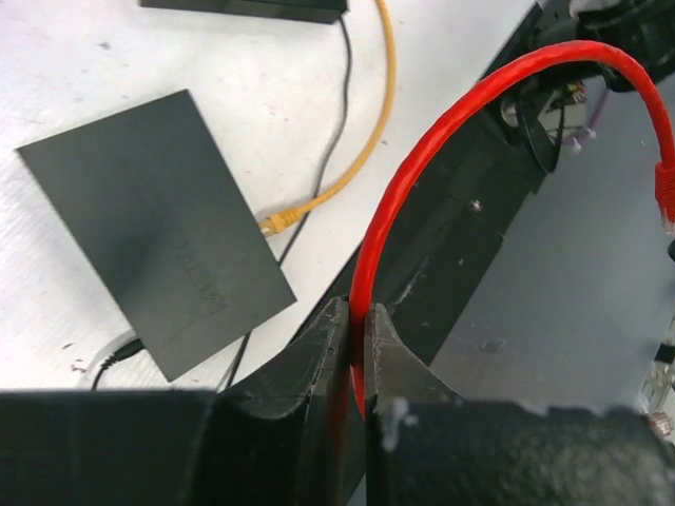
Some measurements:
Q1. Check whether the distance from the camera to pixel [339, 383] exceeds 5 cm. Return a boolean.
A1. true

